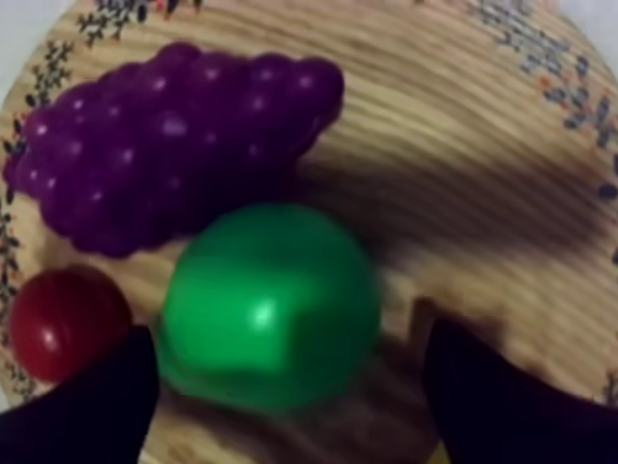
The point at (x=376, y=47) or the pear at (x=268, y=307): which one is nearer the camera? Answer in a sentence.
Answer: The closer one is the pear at (x=268, y=307).
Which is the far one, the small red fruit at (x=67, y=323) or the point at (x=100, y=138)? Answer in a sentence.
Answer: The small red fruit at (x=67, y=323) is the more distant one.
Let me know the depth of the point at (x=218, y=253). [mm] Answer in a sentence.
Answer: The point at (x=218, y=253) sits about 132 mm away.
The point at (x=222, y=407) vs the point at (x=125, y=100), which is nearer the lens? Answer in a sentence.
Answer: The closer one is the point at (x=125, y=100).
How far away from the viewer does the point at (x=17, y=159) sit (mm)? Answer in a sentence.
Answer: Its depth is about 196 mm.
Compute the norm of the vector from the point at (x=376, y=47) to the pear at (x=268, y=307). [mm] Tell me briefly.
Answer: Best guess: 106 mm.
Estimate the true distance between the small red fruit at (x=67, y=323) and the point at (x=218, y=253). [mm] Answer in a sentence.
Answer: The distance is about 84 mm.
